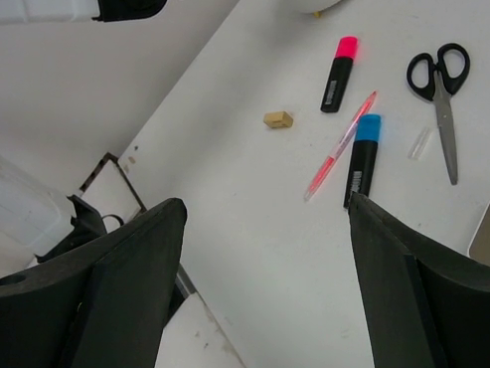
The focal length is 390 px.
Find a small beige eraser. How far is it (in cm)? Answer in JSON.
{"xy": [279, 118], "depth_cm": 49.7}
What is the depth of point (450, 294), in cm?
6.1
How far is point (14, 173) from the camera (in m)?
0.392
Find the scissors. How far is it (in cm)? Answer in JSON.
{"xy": [442, 86], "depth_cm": 39.7}
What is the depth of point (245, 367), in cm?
38.5
